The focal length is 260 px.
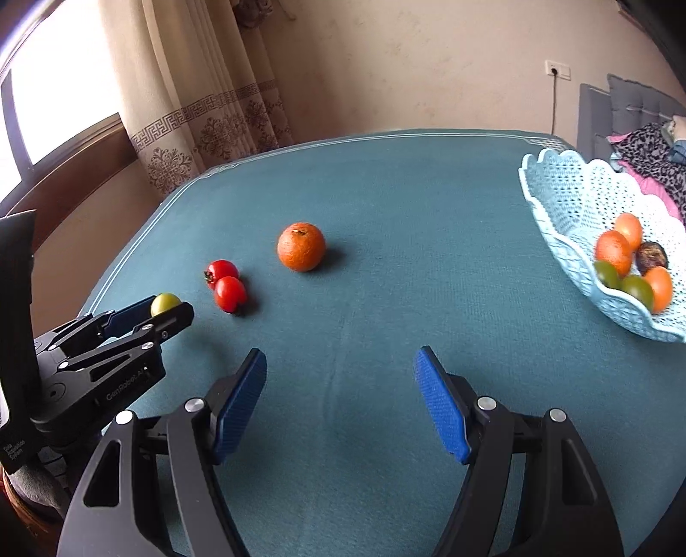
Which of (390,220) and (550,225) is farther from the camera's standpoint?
(390,220)

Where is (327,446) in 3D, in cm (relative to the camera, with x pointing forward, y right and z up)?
(12.2, -0.7, -8.7)

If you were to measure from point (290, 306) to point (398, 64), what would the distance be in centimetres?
135.8

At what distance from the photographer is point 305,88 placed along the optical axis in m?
1.10

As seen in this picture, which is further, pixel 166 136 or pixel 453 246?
pixel 166 136

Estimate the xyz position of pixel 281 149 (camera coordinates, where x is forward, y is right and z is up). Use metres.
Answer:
(0.477, -0.119, 0.270)

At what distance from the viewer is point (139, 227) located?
0.55m

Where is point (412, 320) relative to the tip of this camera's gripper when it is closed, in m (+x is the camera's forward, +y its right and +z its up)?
(0.033, 0.045, 0.013)

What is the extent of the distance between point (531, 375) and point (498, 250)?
0.10m

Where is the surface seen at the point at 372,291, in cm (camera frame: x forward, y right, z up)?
(18.5, 2.3, -0.6)

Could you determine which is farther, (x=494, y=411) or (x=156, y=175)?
(x=156, y=175)

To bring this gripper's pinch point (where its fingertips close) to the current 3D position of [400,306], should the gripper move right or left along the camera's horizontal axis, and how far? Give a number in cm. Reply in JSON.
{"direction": "right", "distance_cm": 3.8}

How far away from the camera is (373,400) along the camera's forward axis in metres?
0.13

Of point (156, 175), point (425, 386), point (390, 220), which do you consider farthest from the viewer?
point (156, 175)

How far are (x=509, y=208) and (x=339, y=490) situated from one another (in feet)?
0.88

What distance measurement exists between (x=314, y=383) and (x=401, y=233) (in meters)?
0.14

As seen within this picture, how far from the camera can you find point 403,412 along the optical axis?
0.413 ft

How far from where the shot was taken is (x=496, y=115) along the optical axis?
100.7 cm

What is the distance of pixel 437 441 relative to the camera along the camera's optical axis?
0.11 metres

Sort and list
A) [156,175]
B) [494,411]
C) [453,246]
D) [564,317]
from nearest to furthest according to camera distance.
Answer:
[494,411] < [564,317] < [453,246] < [156,175]

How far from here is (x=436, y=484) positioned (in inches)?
3.75

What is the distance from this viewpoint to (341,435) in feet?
0.41

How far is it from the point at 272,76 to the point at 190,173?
0.87 metres

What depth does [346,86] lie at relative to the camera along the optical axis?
107.0 centimetres

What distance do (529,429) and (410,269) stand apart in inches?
5.63

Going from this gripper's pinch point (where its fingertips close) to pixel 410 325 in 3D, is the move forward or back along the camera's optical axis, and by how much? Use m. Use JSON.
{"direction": "forward", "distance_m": 0.031}

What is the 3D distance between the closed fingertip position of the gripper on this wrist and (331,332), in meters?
0.04
